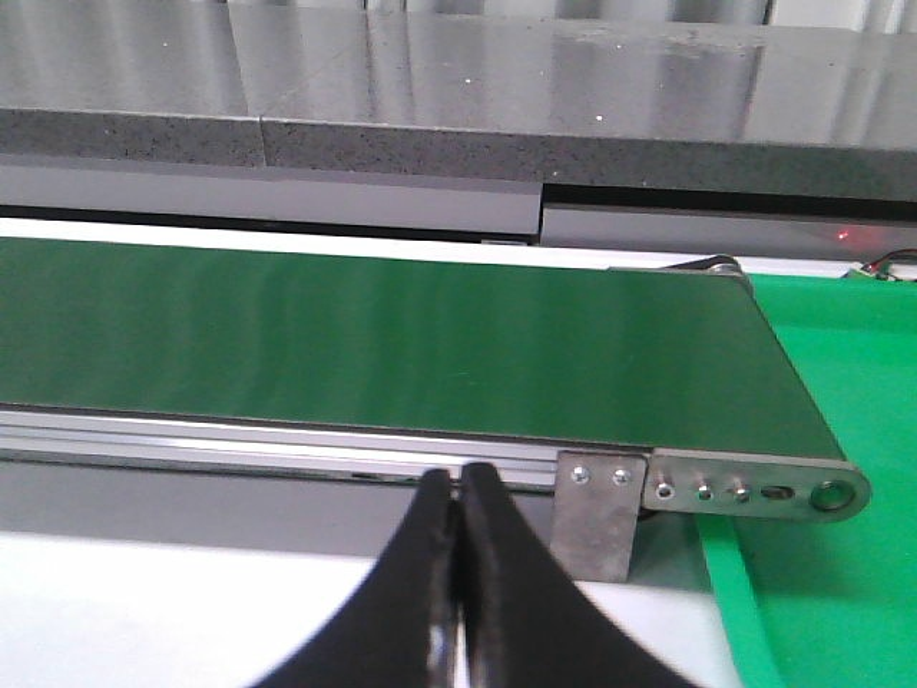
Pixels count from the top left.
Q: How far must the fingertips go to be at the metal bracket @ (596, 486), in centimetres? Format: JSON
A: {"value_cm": 17.0}
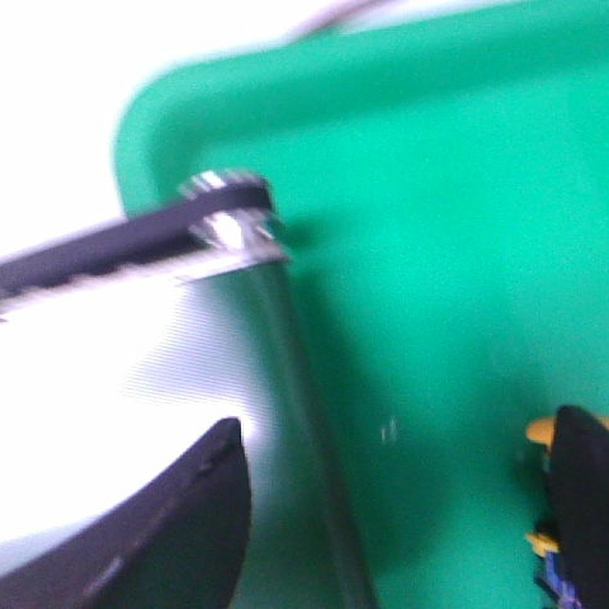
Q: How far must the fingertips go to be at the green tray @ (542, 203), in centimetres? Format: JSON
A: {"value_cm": 18.3}
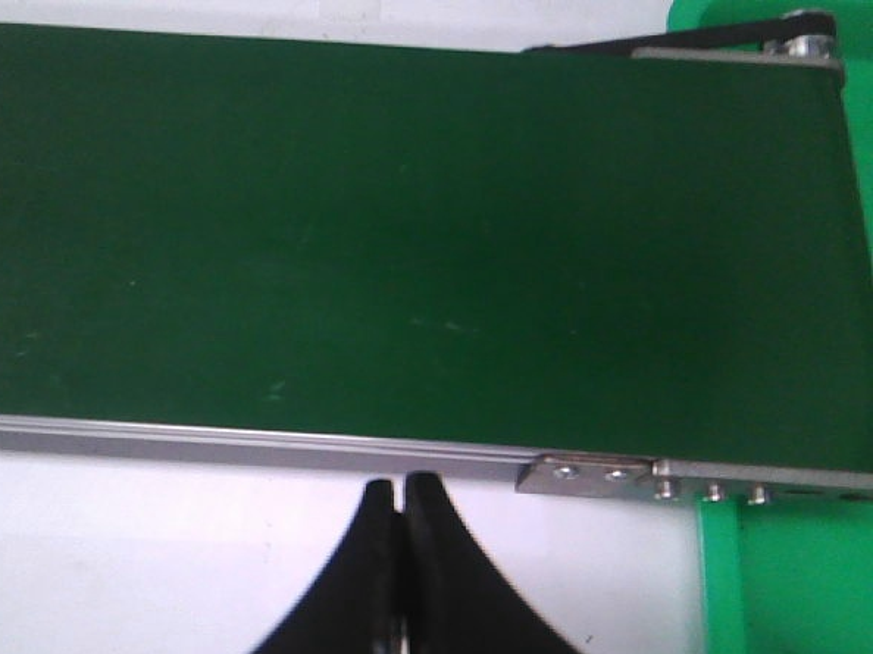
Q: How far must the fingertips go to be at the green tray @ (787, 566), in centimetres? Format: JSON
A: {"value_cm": 22.2}
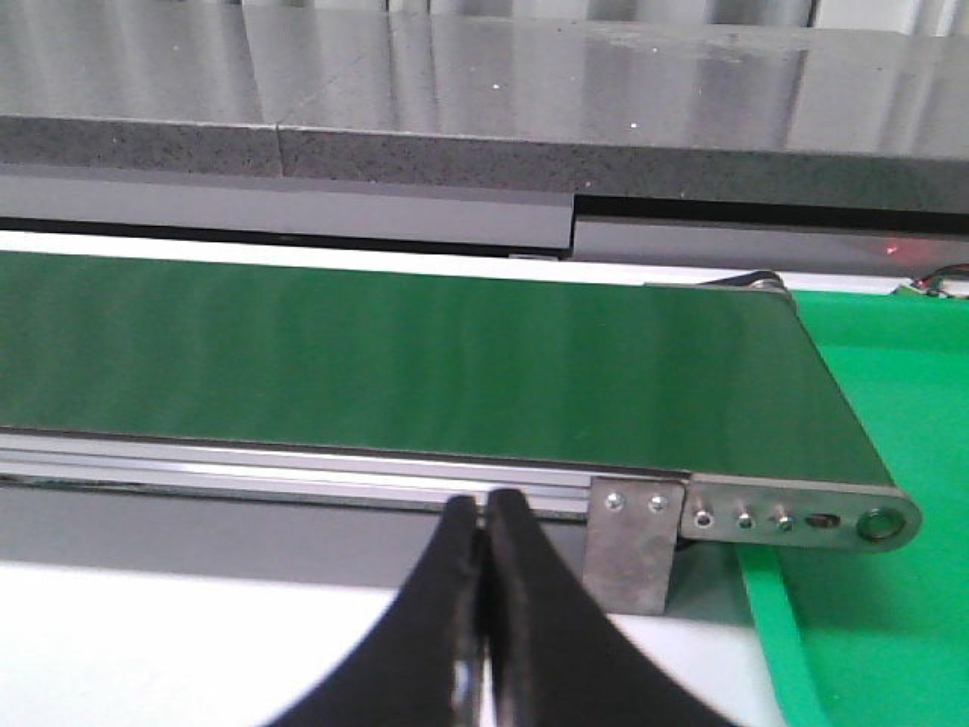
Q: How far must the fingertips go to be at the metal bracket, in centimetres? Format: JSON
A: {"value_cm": 17.0}
